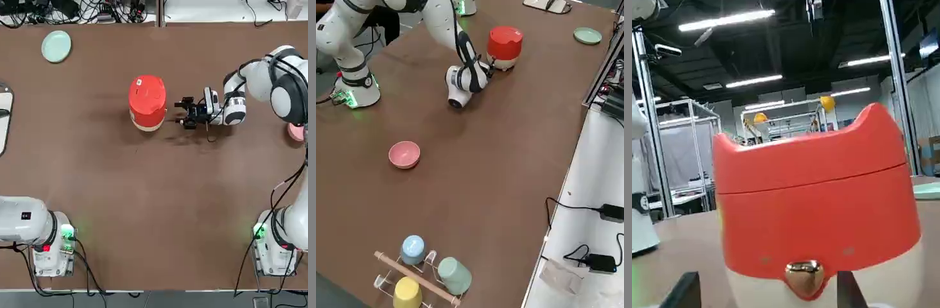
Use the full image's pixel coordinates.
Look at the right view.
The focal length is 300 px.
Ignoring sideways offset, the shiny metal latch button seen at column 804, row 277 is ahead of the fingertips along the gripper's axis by 3.3 cm.
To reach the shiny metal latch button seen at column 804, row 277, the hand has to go right.
